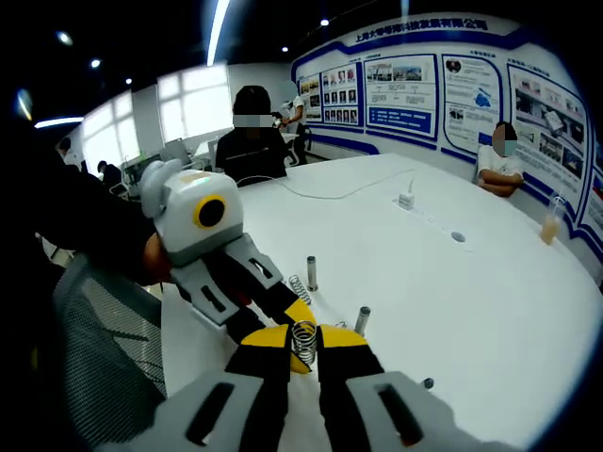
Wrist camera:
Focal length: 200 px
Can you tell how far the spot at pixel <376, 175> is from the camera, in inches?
Approx. 27.6 in
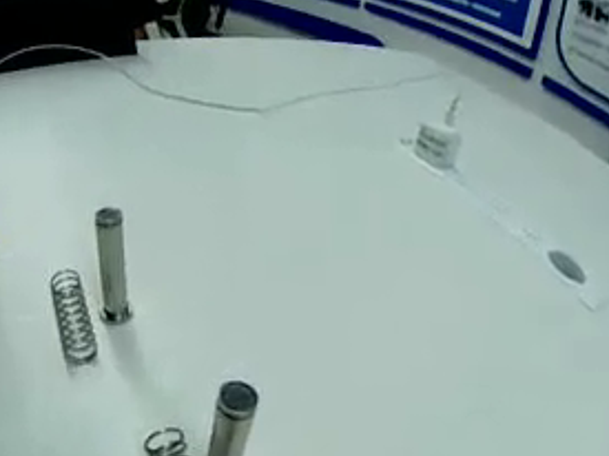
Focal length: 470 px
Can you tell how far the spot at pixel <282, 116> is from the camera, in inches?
Approx. 18.9 in
